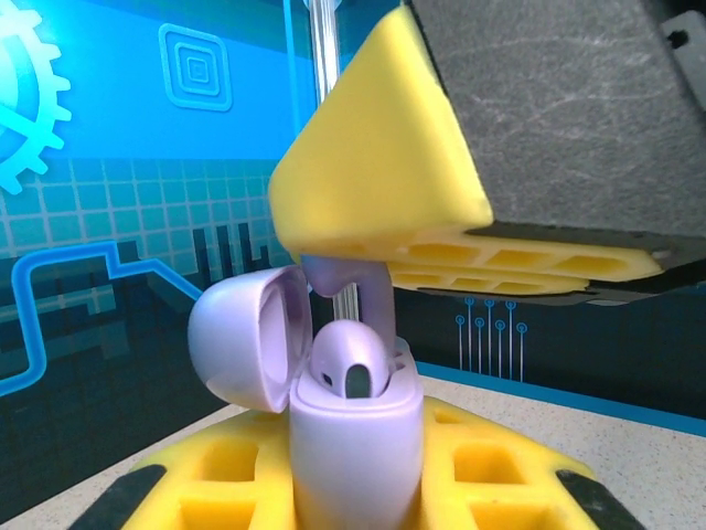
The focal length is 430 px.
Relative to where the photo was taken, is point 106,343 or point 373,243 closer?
point 373,243

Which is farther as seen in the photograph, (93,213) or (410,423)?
(93,213)

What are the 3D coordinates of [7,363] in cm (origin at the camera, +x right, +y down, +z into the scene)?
(-38.9, 11.2, 47.8)

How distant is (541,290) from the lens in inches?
3.39

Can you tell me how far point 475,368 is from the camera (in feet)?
2.556

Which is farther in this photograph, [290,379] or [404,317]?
[404,317]

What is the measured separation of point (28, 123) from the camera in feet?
1.600

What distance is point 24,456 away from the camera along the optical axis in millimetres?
492

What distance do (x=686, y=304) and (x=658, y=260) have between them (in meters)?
0.659

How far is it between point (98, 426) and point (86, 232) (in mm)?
252

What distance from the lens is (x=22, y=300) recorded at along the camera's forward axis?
0.487 metres

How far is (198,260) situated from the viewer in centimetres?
66.4

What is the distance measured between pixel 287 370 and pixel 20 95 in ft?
1.930

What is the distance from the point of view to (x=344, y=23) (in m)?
0.811

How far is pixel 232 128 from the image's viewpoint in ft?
2.303

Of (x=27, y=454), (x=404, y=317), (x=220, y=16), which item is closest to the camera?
(x=27, y=454)

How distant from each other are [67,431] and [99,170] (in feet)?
1.079

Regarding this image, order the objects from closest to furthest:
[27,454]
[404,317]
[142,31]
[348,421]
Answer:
[348,421] < [27,454] < [142,31] < [404,317]

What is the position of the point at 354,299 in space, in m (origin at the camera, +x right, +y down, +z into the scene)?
(0.004, 0.074, 0.900)

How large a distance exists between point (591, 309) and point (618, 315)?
0.115 ft

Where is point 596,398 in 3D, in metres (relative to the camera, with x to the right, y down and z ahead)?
(0.377, 0.207, 0.659)

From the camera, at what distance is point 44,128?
0.500 m

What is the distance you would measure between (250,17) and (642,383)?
0.844 metres
